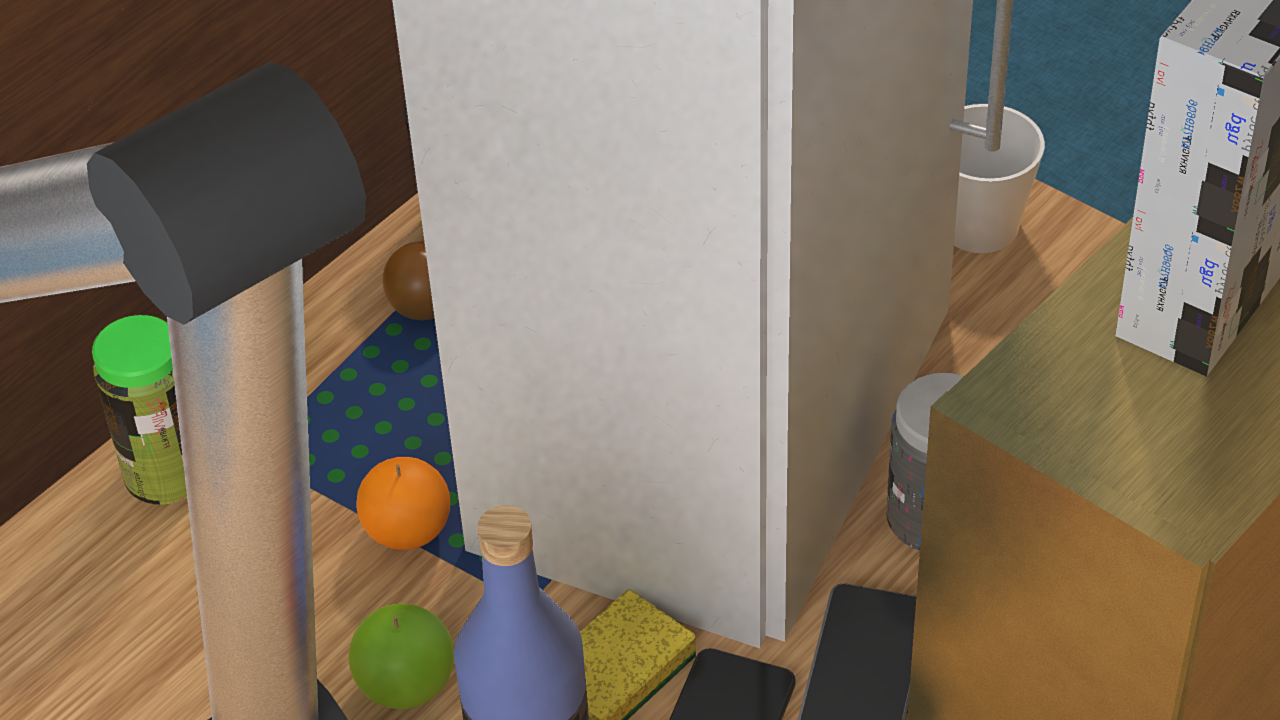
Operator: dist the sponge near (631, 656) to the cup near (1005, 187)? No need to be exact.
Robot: 0.5 metres
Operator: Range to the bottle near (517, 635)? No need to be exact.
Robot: 1.5 metres
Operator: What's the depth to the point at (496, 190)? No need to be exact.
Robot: 1.5 metres
